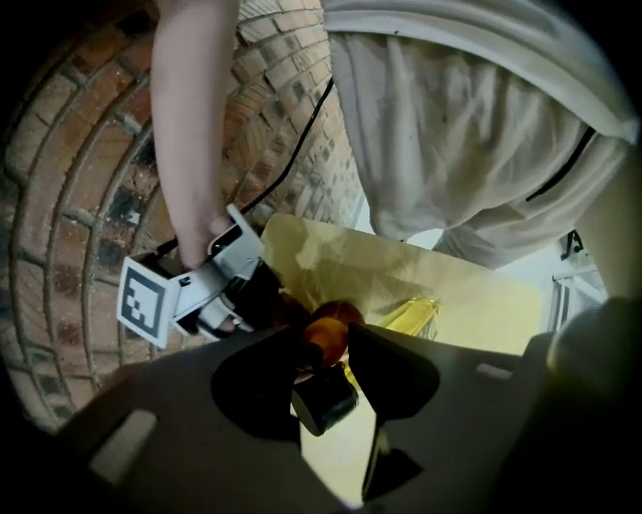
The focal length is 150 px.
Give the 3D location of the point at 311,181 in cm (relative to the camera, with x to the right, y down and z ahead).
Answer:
(-3.8, -23.0, 46.1)

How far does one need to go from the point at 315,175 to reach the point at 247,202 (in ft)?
0.903

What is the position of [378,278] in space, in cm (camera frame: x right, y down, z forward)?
(9.3, 4.4, 24.3)

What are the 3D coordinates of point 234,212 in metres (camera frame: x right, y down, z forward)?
(-0.089, -0.040, 0.137)

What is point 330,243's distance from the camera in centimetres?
29.1

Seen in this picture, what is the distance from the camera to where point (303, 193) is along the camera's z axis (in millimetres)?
442

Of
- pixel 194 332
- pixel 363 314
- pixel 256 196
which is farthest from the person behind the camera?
pixel 256 196

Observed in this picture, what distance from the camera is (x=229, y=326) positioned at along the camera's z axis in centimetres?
12.5

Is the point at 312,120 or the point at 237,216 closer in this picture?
the point at 237,216

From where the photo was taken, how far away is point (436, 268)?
213 mm

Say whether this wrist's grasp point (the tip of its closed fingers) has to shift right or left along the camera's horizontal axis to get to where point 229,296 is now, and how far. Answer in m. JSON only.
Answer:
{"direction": "left", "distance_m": 0.103}

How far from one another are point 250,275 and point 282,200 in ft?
0.917

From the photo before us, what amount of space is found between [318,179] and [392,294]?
0.438m

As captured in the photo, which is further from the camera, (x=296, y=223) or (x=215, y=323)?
(x=296, y=223)

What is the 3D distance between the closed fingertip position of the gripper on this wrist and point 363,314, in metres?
0.150

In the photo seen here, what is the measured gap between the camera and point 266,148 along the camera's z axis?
279mm

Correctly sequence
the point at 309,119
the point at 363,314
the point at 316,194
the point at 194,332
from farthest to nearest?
the point at 316,194 → the point at 309,119 → the point at 363,314 → the point at 194,332

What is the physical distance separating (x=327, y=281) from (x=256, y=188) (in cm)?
24.2

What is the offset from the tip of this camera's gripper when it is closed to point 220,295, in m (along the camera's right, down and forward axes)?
(-0.103, -0.014, 0.011)

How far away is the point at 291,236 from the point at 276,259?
6.1cm

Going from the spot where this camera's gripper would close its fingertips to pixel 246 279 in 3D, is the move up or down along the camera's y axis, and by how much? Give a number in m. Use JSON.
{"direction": "up", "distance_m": 0.026}

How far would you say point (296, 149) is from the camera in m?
0.360

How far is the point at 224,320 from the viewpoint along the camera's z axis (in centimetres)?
12.3

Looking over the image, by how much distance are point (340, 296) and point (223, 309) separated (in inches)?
7.32

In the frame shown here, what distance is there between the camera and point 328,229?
30.0 centimetres

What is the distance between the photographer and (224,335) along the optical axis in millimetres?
121

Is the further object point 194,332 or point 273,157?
point 273,157
